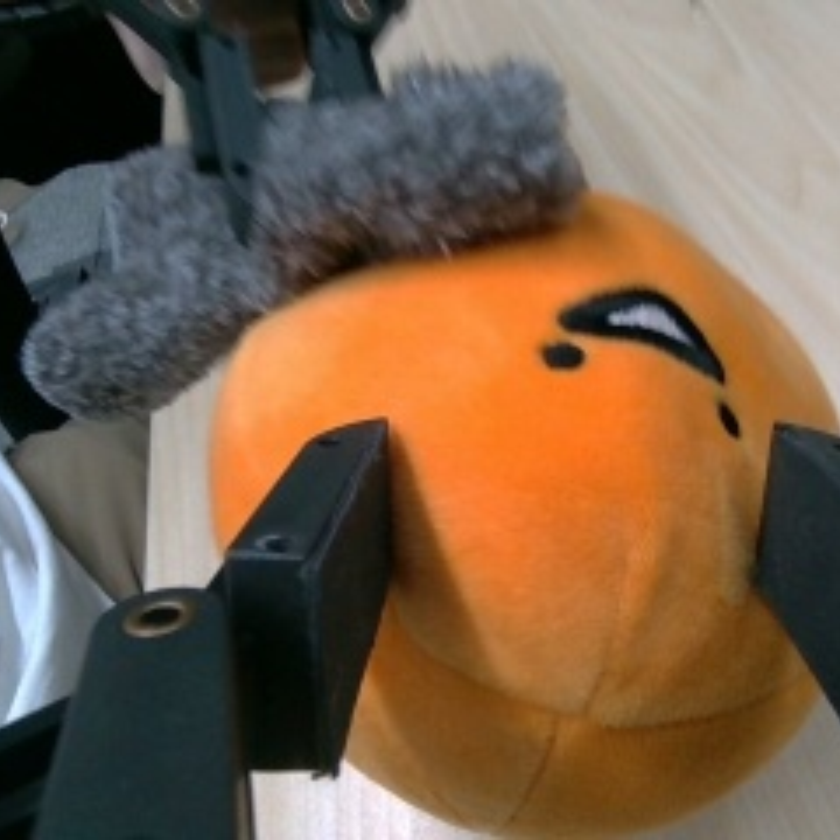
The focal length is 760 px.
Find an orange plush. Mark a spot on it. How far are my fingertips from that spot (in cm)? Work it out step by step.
Where the fingertips would meet: pixel (563, 464), depth ~ 11.2 cm
Orange plush: pixel (579, 372), depth ~ 10.1 cm
Forward = object depth - fingertip depth = 10.1 - 11.2 = -1.1 cm
Right of the fingertips ~ 0.1 cm
Down from the fingertips ~ -1.3 cm
Total distance = sqrt(forward**2 + right**2 + down**2) = sqrt((-1.1)**2 + 0.1**2 + (-1.3)**2) = 1.7 cm
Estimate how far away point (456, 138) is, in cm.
12.5
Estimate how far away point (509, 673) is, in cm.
9.1
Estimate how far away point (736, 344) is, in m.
0.126
